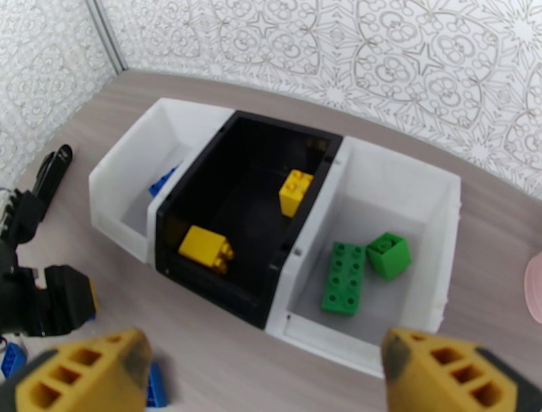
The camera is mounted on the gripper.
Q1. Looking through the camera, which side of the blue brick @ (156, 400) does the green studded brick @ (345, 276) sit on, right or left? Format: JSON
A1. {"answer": "right"}

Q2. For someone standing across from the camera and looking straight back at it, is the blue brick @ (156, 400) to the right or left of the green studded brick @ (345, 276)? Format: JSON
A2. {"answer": "right"}

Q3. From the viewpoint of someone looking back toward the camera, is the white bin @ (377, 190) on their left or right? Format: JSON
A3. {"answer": "left"}

